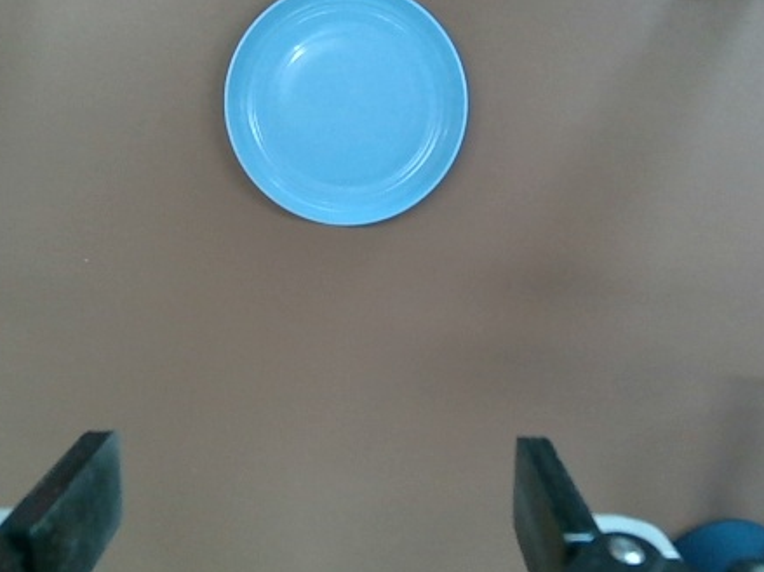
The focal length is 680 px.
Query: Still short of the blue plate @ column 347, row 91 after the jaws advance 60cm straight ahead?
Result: nope
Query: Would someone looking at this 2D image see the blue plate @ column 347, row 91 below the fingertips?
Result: nope
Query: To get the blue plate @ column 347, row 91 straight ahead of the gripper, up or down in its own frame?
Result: up
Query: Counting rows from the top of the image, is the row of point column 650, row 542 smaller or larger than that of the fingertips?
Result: larger
